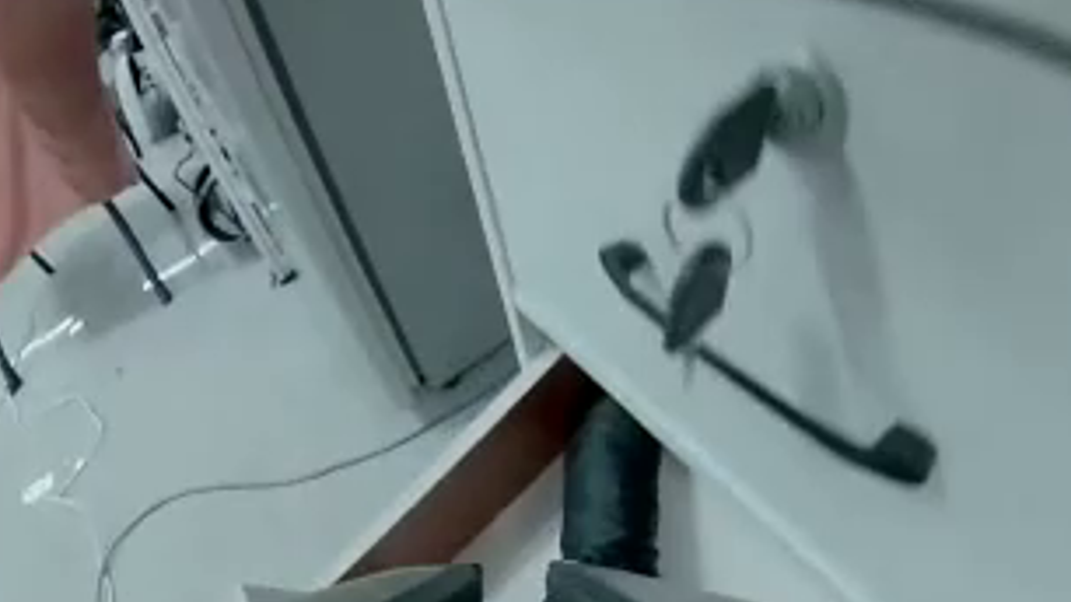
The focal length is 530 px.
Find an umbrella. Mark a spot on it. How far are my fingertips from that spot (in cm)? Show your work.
Where the fingertips would meet: at (478, 561), depth: about 10.7 cm
Umbrella: at (614, 488), depth: about 32.2 cm
Forward = object depth - fingertip depth = 32.2 - 10.7 = 21.5 cm
Right of the fingertips: about 7.2 cm
Down from the fingertips: about 5.8 cm
Total distance = sqrt(forward^2 + right^2 + down^2) = sqrt(21.5^2 + 7.2^2 + 5.8^2) = 23.4 cm
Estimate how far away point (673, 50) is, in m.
0.120
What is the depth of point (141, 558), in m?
0.743
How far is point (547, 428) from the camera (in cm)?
37.6
